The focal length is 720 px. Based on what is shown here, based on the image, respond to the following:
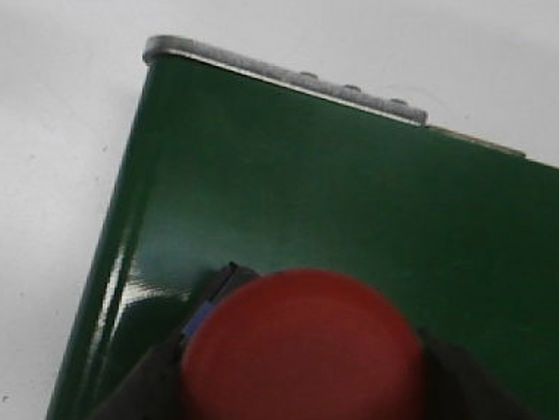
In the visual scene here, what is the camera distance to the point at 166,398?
104mm

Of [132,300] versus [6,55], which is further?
[6,55]

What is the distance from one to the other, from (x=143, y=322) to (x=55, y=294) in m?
0.074

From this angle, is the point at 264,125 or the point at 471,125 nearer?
the point at 264,125

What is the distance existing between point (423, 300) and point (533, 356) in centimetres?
3.6

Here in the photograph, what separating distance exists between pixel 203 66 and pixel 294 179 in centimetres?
3.9

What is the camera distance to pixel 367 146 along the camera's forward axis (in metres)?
0.203

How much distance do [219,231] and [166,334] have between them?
30 mm

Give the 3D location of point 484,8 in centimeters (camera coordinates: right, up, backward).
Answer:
(8.4, 8.3, -29.7)

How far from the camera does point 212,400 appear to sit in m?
0.110

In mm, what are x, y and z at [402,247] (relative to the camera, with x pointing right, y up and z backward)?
(35, -11, -201)

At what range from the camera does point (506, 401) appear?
0.321ft

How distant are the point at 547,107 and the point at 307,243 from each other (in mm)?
150

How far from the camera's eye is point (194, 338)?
0.381ft

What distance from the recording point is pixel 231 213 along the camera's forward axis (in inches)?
7.65

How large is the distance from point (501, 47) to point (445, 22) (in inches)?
1.00

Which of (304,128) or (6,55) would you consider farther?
(6,55)

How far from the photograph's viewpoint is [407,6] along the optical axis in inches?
11.43

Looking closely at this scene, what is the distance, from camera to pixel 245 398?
0.109m

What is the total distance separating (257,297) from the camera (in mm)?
117

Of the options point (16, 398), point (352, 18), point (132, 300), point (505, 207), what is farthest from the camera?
point (352, 18)

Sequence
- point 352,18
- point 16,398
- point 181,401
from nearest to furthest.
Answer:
point 181,401, point 16,398, point 352,18

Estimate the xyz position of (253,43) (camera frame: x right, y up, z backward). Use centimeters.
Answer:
(-1.0, 6.3, -27.6)
